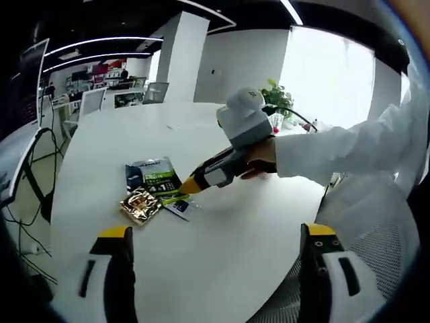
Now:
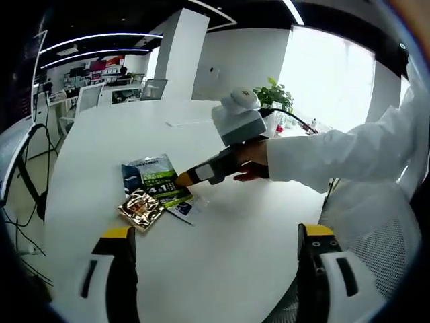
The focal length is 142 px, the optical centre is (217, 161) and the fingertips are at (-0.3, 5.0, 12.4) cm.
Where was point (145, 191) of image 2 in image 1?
[145, 189]
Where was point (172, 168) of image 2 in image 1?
[172, 169]
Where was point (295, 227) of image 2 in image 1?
[297, 226]
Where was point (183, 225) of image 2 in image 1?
[180, 221]
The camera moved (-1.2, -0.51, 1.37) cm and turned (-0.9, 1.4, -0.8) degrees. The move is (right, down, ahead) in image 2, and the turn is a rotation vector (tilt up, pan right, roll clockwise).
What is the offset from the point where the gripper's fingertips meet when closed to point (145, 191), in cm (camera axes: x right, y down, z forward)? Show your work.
In image 1: (145, 189)
Lens distortion: too large to triangulate
Depth ≈ 23.0 cm
Right of the camera ≈ -13.1 cm
Down from the camera ≈ 5.4 cm
Offset = (right, down, depth) − fingertips = (-13.1, 5.4, 23.0) − (-0.3, 5.0, 12.4) = (-12.8, 0.4, 10.6) cm
Between the fingers? no
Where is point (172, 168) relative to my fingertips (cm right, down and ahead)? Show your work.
In image 1: (172, 169)
Lens distortion: small
Corrected for the turn = (172, 169) rotated by (0.9, -1.4, 0.8) degrees = (168, 166)
Parallax in x = 168 − 172 = -4 px, too small to triangulate
Depth ≈ 30.8 cm
Right of the camera ≈ -10.2 cm
Down from the camera ≈ 1.5 cm
Offset = (right, down, depth) − fingertips = (-10.2, 1.5, 30.8) − (-0.3, 5.0, 12.4) = (-9.9, -3.5, 18.4) cm
Between the fingers? no
